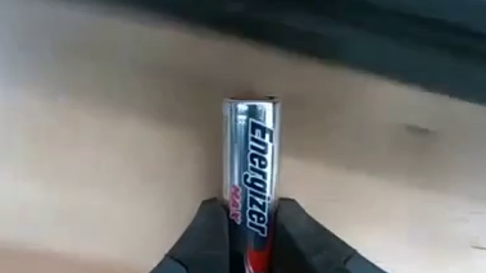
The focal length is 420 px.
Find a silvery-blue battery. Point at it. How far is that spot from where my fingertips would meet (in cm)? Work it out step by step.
Where the fingertips would meet: at (250, 219), depth ≈ 10.9 cm
Silvery-blue battery: at (251, 114), depth ≈ 8.2 cm
Ahead = object depth − fingertip depth = 8.2 − 10.9 = -2.7 cm
Right of the fingertips ≈ -0.2 cm
Down from the fingertips ≈ -2.5 cm
Total distance = √(ahead² + right² + down²) = √((-2.7)² + (-0.2)² + (-2.5)²) = 3.7 cm
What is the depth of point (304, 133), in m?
0.088
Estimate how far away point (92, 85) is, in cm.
8.7
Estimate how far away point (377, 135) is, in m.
0.088
